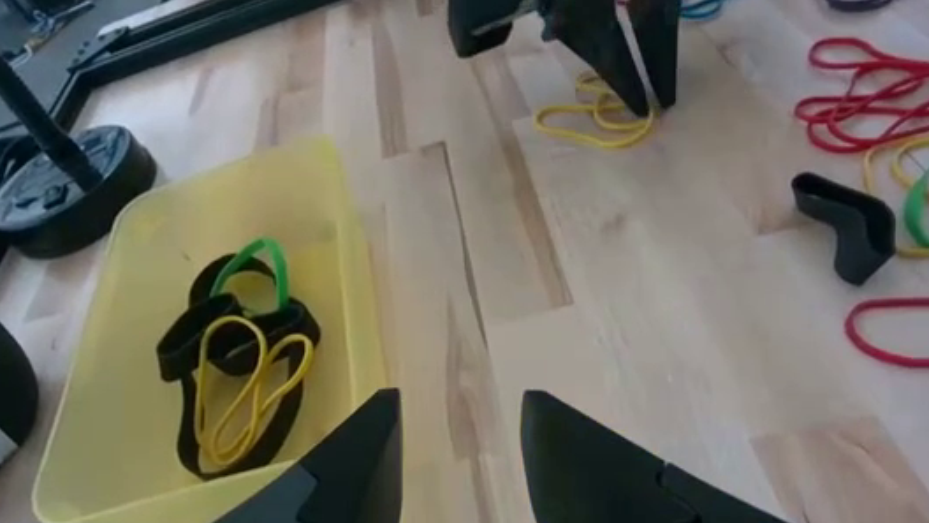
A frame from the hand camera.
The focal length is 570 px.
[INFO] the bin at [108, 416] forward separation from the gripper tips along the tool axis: 0.117 metres
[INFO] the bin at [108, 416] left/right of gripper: left
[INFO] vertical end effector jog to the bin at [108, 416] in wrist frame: down: 0.069 metres
